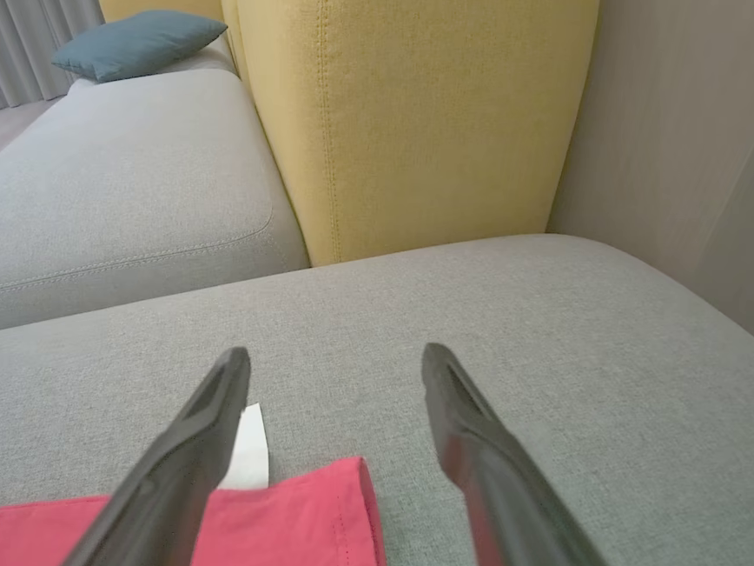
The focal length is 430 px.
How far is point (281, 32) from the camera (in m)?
0.430
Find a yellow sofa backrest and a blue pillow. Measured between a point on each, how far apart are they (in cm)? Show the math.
Yellow sofa backrest: pixel (412, 74), depth: about 38.8 cm
Blue pillow: pixel (122, 49), depth: about 129.8 cm
Gap across the image: about 94.8 cm
Depth gap = 129.8 - 38.8 = 91.0 cm
Distance = sqrt(gap across the image^2 + depth gap^2) = sqrt(94.8^2 + 91.0^2) = 131.4 cm
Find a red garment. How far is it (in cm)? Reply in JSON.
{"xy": [288, 548], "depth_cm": 18.7}
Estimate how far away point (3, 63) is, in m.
2.809
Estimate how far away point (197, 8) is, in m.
2.158
